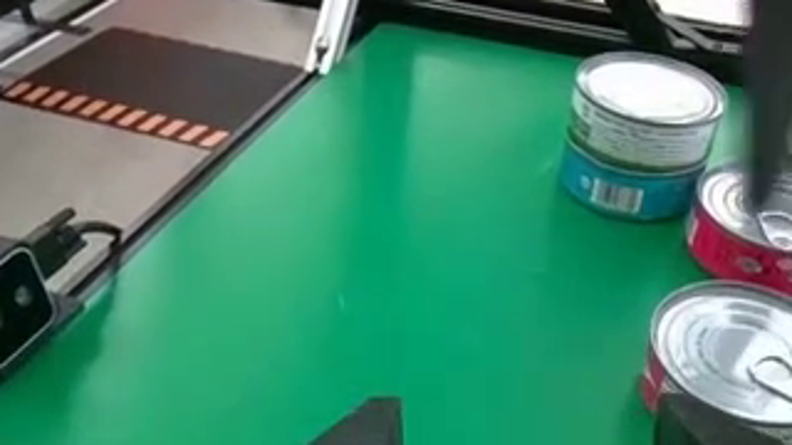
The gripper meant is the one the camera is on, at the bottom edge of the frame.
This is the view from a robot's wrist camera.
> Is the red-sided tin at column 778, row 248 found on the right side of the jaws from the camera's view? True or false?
True.
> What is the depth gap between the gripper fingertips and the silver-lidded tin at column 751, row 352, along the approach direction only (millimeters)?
~220 millimeters.
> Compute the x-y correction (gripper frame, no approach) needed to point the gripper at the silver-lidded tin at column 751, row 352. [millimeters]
Right: 122 millimeters, down: 87 millimeters.
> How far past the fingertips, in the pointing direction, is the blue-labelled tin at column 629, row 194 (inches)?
~14.1 inches.
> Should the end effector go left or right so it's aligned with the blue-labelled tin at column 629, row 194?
Right.
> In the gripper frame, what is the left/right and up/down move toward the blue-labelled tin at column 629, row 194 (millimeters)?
Right: 96 millimeters, down: 50 millimeters.
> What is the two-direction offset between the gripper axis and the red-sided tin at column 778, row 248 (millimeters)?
Right: 156 millimeters, down: 61 millimeters.
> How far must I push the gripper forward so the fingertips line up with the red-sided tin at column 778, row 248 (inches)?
~11.4 inches.
